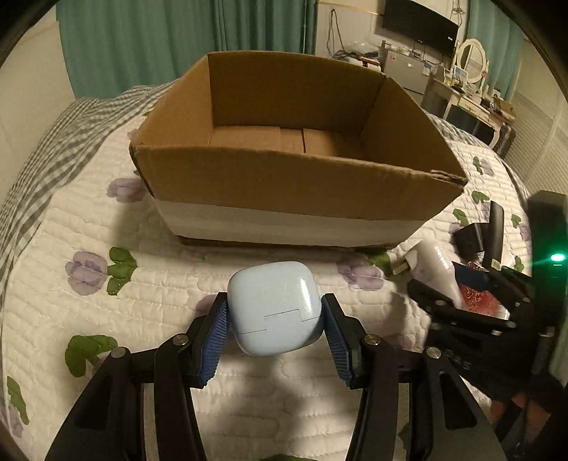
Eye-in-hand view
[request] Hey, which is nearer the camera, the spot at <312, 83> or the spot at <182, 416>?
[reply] the spot at <182, 416>
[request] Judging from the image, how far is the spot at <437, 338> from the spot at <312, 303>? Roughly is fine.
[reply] 9 cm
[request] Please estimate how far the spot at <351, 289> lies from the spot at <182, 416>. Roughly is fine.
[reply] 16 cm
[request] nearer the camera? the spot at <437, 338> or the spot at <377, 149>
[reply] the spot at <437, 338>
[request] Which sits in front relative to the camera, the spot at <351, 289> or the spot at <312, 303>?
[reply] the spot at <312, 303>
